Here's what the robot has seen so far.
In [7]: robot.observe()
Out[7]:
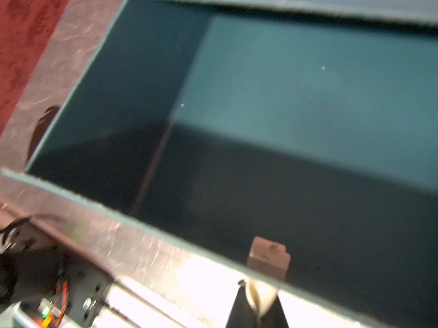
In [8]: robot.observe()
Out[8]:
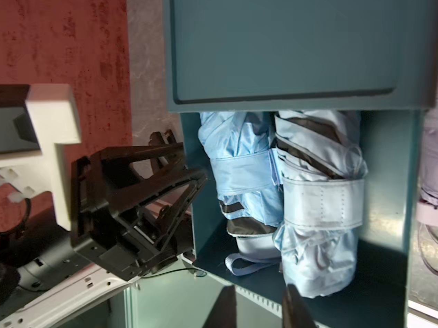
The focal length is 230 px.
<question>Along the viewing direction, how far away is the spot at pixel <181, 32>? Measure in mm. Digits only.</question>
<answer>192</answer>
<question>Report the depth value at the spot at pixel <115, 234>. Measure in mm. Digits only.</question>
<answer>190</answer>
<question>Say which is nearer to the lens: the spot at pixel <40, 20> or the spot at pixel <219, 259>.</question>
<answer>spot at pixel <219, 259></answer>
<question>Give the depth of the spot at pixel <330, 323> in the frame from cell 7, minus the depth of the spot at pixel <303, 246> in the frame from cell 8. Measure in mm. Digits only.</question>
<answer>88</answer>
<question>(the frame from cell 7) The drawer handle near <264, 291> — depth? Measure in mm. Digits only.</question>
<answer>71</answer>
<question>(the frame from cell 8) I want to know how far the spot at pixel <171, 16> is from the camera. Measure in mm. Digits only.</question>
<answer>195</answer>
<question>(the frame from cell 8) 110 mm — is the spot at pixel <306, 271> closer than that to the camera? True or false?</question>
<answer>false</answer>
